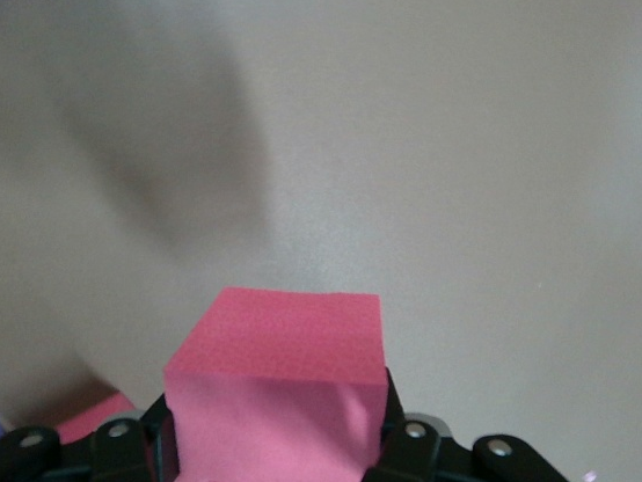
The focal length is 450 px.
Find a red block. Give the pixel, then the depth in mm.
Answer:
(282, 394), 120 mm

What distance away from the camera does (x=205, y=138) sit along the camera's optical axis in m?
0.245

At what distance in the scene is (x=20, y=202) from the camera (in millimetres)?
234

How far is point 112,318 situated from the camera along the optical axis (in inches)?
10.62

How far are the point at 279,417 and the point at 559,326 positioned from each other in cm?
31.1

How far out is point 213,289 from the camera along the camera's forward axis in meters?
0.278

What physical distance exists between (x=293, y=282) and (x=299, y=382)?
17.2cm

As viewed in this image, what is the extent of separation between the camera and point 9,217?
23.6 cm

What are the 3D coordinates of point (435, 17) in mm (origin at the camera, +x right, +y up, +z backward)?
(64, 126, -251)

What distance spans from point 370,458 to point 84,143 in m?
0.207

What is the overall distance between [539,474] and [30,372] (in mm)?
284

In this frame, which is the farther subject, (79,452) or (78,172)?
(78,172)

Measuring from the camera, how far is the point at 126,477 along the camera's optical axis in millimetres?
88

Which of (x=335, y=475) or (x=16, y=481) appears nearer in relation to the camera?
(x=16, y=481)

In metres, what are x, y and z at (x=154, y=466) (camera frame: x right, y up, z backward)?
(-0.041, -0.056, -0.111)

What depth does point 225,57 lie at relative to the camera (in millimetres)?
233

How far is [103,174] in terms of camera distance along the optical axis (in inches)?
9.42
